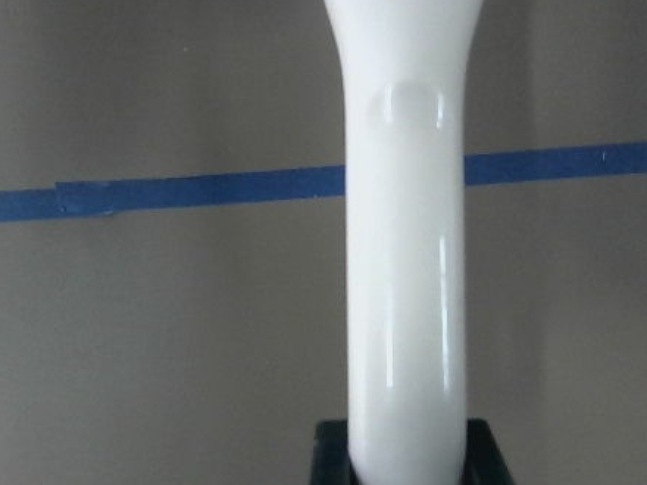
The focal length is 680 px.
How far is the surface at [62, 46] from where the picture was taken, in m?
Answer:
0.206
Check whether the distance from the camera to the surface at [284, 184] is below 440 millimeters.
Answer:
Yes.
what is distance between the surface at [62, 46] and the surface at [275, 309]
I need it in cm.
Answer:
10.5
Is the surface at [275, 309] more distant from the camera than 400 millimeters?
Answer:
No.
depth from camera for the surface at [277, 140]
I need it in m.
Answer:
0.212
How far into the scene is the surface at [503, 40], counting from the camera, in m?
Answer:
0.202
